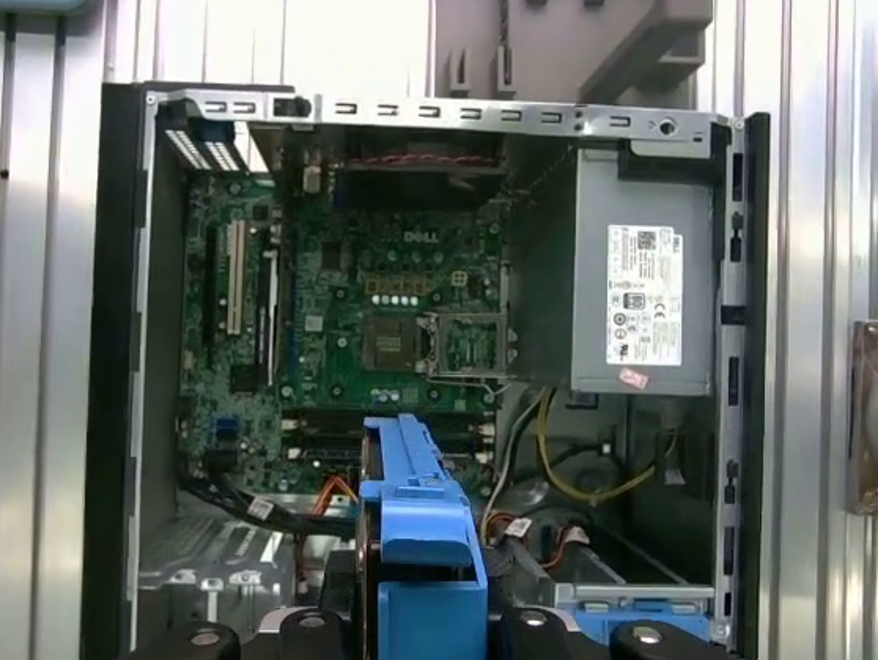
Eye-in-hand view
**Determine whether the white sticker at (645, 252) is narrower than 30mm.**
no

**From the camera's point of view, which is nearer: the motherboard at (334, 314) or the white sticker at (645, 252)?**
white sticker

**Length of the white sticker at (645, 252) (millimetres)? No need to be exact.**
77

